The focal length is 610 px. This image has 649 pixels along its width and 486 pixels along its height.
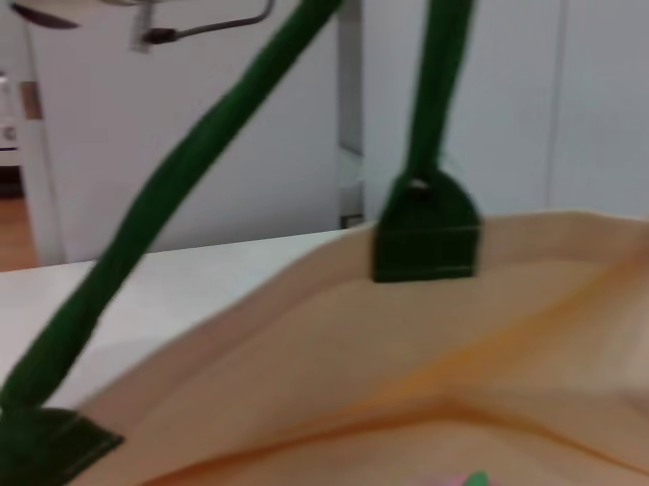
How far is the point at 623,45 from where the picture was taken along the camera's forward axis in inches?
19.64

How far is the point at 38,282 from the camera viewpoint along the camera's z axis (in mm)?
722

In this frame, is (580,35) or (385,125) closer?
(580,35)

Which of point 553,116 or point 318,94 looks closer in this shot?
point 553,116

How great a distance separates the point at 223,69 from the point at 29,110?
233mm

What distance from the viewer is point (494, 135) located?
652 millimetres

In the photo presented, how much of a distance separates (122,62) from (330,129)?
11.33 inches

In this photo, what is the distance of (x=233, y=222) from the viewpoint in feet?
2.843

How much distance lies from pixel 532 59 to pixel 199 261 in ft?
1.440

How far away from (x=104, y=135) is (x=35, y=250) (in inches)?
6.78

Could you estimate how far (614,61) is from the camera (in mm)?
510

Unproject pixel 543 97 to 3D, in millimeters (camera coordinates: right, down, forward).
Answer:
(201, -140, 587)

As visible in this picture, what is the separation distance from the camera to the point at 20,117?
0.717 metres

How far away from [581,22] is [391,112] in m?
0.350

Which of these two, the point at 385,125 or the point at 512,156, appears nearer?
the point at 512,156

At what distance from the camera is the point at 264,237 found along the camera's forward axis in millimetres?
889

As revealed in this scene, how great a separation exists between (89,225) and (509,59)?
0.534 metres

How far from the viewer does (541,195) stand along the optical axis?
2.030 ft

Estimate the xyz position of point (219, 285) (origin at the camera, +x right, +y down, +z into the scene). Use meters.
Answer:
(-0.127, 0.046, 0.699)

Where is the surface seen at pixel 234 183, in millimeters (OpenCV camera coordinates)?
(-133, -84, 848)

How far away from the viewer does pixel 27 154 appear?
2.406 feet
